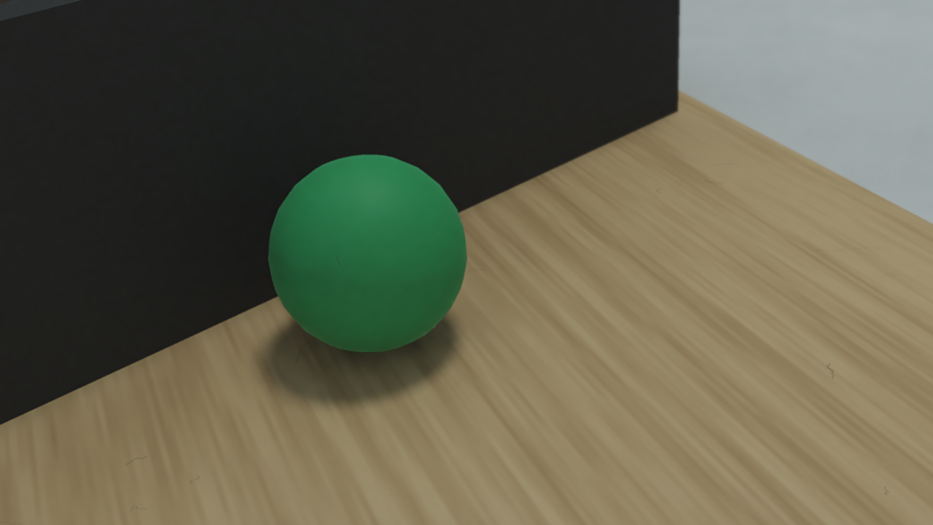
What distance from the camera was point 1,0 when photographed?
0.23 metres

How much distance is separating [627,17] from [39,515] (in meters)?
0.19

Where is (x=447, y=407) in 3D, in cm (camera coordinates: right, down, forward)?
(-0.4, 2.7, 20.2)

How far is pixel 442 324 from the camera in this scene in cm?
22.7

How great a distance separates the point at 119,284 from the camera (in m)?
0.22

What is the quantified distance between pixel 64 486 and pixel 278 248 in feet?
0.19

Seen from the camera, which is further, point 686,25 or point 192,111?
point 686,25

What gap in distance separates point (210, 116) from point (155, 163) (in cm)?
1.5

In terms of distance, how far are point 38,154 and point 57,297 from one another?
2.9cm

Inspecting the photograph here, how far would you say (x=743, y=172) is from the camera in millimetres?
280

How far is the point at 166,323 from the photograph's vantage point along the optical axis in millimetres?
226

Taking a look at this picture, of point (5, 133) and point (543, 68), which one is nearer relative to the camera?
point (5, 133)

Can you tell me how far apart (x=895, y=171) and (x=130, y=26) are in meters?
0.19

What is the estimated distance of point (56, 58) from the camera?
0.632ft

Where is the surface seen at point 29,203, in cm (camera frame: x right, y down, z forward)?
(-8.1, -1.1, 19.8)

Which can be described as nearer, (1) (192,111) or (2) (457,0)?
(1) (192,111)

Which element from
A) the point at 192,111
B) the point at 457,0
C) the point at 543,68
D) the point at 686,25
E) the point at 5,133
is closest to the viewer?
the point at 5,133

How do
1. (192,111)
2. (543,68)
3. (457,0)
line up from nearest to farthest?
(192,111)
(457,0)
(543,68)

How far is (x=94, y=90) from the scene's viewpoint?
0.654ft

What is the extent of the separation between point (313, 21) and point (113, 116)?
4.8cm

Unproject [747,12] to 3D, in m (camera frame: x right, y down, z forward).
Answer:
(0.105, -0.094, 0.399)

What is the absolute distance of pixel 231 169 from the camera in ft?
0.74

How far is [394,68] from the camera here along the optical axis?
244mm
